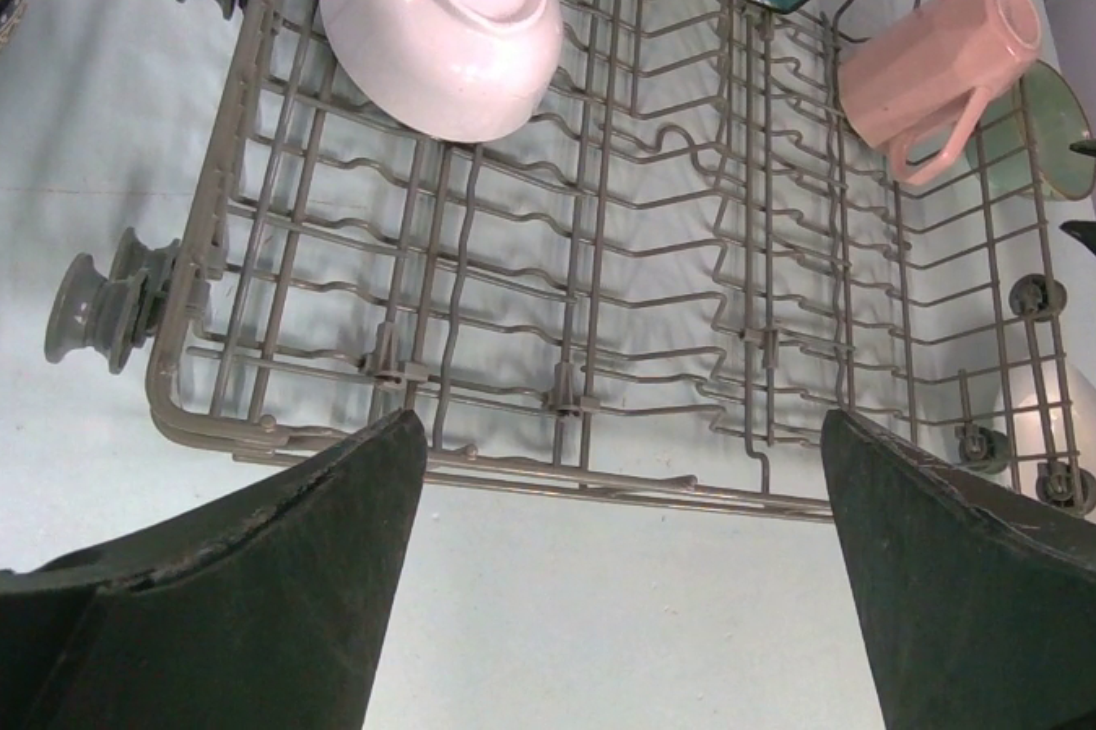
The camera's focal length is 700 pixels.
- the pink cup distance to camera: 45 cm
- the pale green bowl near column 1061, row 127 z-depth: 59 cm
- width of the pink cup in scene: 8 cm
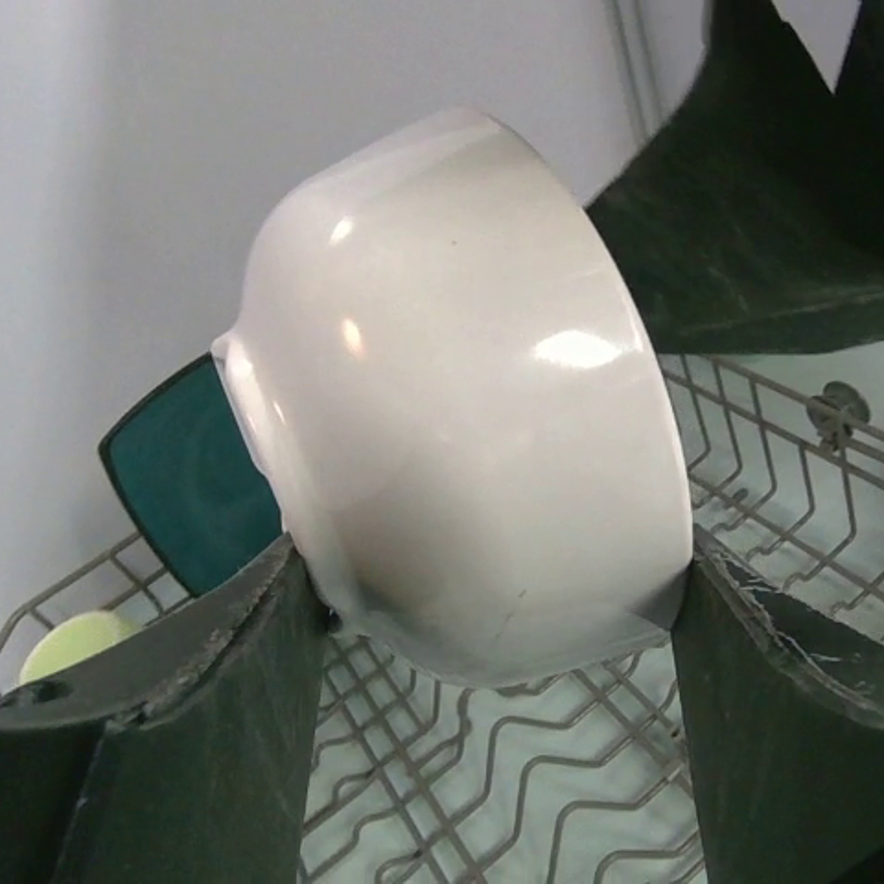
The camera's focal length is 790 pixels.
- the white bowl near column 439, row 363 distance to camera: 10 cm
- the dish rack z-depth: 41 cm
- width of the white bowl near column 439, row 363 in scene: 6 cm
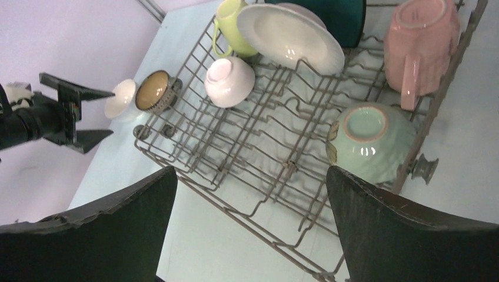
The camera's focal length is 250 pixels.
- the dish rack distance to camera: 47 cm
- the pink cup z-depth: 28 cm
